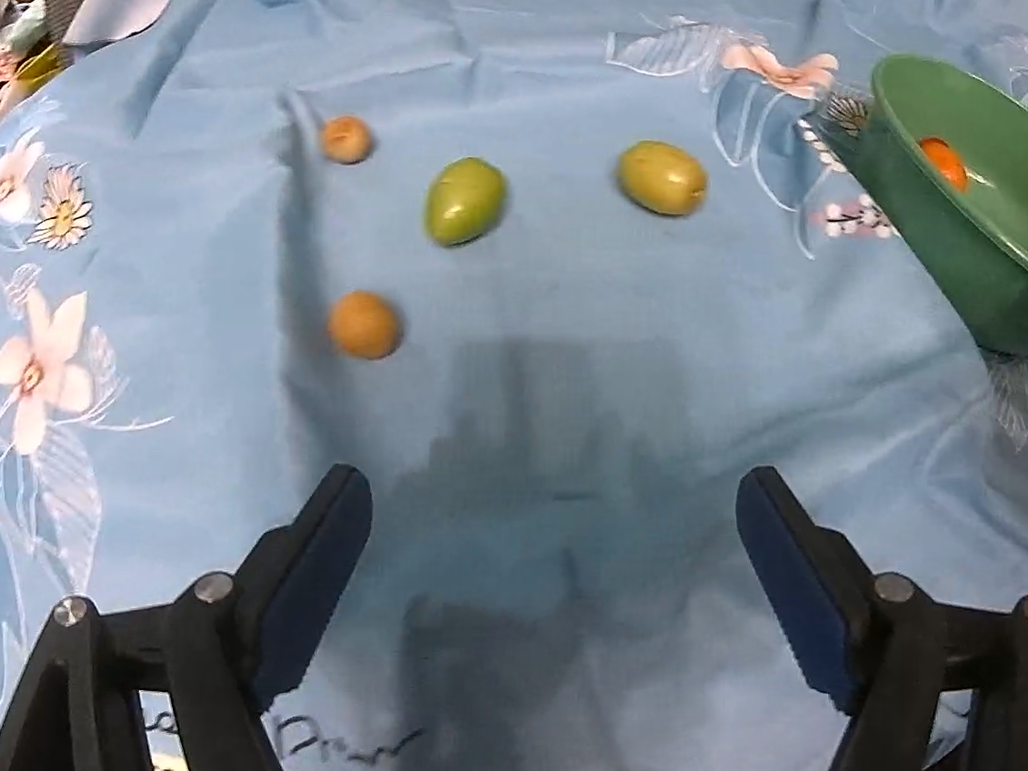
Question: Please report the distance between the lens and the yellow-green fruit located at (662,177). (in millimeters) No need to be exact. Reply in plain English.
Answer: Roughly 251 mm.

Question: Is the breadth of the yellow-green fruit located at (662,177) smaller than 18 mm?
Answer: No.

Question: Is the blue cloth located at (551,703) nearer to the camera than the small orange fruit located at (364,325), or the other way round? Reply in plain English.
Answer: The blue cloth, it seems.

